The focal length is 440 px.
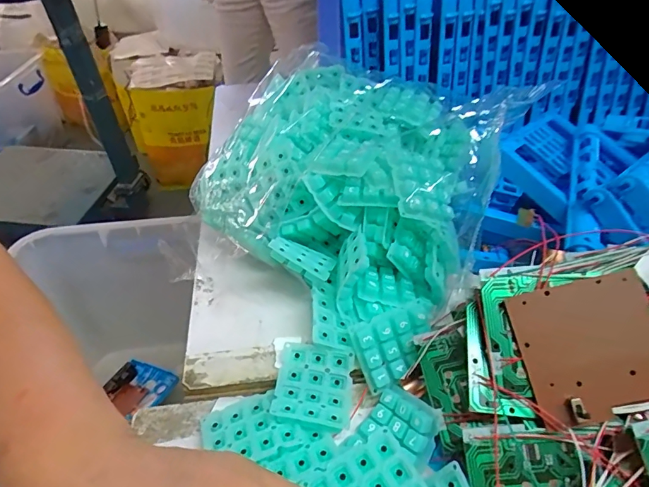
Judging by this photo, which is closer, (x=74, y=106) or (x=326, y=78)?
(x=326, y=78)

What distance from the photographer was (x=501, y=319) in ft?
0.85

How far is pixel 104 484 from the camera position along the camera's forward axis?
18.2 centimetres

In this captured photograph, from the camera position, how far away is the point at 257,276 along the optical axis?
1.276 feet

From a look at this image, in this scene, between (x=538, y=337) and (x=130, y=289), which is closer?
(x=538, y=337)

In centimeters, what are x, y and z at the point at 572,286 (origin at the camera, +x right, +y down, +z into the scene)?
(14.3, 2.5, 25.6)

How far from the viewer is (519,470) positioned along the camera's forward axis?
0.779 ft

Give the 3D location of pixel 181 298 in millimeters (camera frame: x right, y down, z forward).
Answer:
(-310, 120, 962)

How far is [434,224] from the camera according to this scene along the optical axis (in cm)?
32.5

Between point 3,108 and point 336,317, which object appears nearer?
point 336,317

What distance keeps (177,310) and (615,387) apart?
0.88 metres

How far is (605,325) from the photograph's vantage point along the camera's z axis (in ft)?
0.81

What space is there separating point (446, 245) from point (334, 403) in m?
0.14

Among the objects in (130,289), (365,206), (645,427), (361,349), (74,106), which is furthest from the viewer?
(74,106)

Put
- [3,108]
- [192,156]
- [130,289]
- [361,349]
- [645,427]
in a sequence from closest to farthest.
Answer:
[645,427], [361,349], [130,289], [192,156], [3,108]

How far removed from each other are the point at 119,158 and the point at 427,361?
130.7cm

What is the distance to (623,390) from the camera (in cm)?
23.8

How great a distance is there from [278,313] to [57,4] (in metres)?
1.08

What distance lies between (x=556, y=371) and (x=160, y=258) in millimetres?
851

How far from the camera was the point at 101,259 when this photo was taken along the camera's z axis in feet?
3.19

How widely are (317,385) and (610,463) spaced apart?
0.556 feet

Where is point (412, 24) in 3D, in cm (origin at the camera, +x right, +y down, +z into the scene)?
(8.6, -21.4, 43.3)

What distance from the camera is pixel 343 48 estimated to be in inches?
17.81
